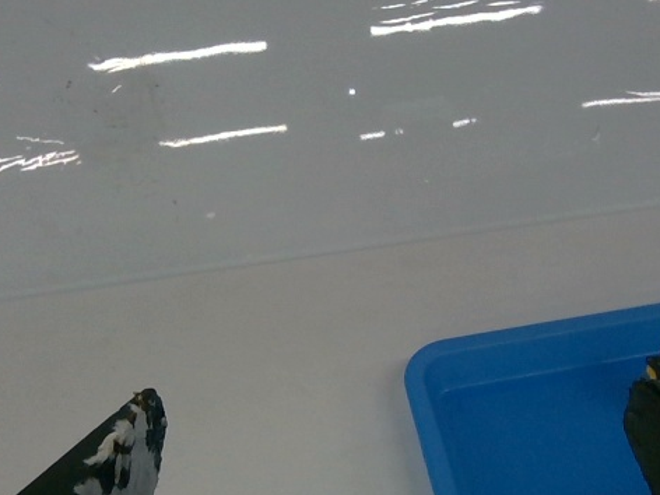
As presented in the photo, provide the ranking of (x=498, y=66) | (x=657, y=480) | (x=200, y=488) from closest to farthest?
(x=657, y=480) < (x=200, y=488) < (x=498, y=66)

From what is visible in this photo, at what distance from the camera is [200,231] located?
21.64 inches

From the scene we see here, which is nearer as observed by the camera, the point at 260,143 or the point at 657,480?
the point at 657,480

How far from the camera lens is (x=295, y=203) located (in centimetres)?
54.5

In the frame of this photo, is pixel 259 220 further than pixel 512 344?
Yes

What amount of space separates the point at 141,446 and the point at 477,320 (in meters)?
0.394

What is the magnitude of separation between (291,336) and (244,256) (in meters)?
0.124

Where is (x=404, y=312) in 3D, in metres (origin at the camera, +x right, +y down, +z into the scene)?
(0.063, 0.055, 0.471)

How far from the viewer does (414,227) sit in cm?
55.6

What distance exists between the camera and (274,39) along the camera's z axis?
0.502 metres

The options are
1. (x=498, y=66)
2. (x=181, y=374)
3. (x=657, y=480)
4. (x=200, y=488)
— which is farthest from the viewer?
(x=498, y=66)

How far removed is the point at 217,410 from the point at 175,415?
3.1 centimetres

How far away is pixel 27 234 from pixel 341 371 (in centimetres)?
33.3

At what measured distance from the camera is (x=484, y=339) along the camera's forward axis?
0.391 meters

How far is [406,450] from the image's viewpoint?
0.362 m

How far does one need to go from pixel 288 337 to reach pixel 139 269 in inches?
7.32

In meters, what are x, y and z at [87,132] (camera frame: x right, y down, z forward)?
(-0.216, -0.103, 0.519)

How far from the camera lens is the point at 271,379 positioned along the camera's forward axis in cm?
42.9

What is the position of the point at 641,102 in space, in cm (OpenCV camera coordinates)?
(29.7, -13.8, 53.6)

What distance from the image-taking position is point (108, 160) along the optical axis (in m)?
0.527

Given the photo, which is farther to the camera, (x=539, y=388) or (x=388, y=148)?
(x=388, y=148)

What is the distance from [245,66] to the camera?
50.8 cm

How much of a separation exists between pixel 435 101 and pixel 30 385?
1.388 feet
